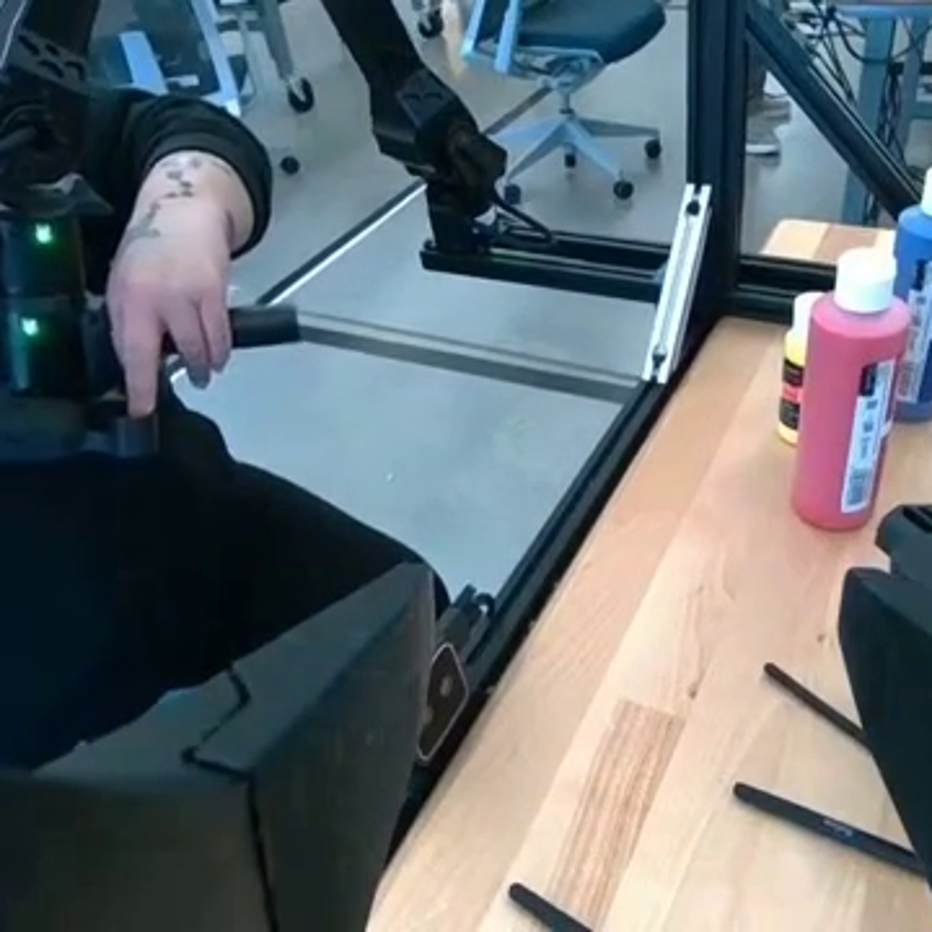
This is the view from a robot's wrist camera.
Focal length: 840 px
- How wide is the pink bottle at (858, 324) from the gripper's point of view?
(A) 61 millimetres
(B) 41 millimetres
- B
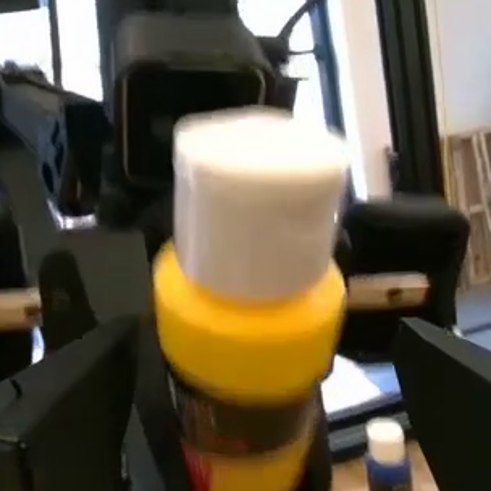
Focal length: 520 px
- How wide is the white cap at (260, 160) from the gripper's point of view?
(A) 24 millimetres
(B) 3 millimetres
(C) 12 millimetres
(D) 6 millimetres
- A
